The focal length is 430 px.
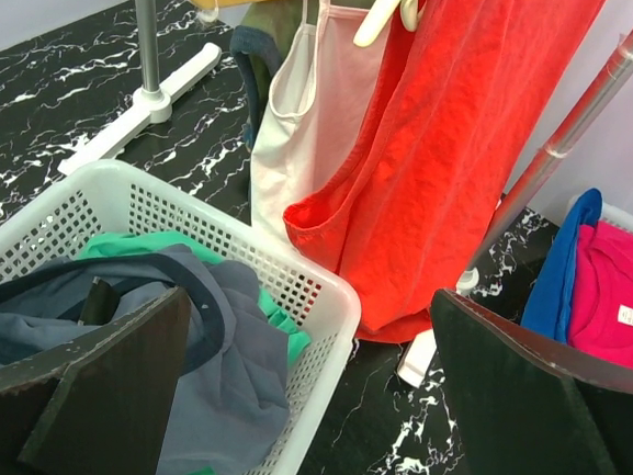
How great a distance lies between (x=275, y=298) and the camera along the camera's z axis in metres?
0.502

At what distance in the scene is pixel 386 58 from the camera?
10.78 inches

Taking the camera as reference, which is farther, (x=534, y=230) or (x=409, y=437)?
(x=534, y=230)

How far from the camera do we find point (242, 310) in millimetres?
410

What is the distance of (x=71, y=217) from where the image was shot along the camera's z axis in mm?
468

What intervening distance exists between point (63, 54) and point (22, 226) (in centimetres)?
43.9

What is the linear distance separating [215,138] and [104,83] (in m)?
0.207

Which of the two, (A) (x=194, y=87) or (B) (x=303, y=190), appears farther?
(A) (x=194, y=87)

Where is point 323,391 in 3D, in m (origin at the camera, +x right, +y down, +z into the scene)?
(0.006, 0.140, 0.389)

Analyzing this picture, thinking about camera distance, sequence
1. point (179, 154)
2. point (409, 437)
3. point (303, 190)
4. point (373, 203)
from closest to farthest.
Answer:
1. point (373, 203)
2. point (303, 190)
3. point (409, 437)
4. point (179, 154)

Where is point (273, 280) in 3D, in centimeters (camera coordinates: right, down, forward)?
(-4.9, 4.9, 49.2)

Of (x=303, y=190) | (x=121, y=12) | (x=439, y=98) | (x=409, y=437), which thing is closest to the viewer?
(x=439, y=98)

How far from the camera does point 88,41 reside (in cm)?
74.3

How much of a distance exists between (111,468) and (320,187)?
0.366 m

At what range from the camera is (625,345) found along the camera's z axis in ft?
1.631

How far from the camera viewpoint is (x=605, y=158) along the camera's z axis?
63.5 centimetres

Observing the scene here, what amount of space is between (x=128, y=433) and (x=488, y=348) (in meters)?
0.087

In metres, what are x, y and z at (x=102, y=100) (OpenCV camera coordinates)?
(-0.338, -0.216, 0.672)

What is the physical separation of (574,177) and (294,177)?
1.642 feet

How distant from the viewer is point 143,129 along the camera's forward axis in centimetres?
65.7

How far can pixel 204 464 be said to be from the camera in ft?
1.166

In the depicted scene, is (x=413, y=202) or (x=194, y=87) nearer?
(x=413, y=202)

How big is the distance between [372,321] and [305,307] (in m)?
0.082
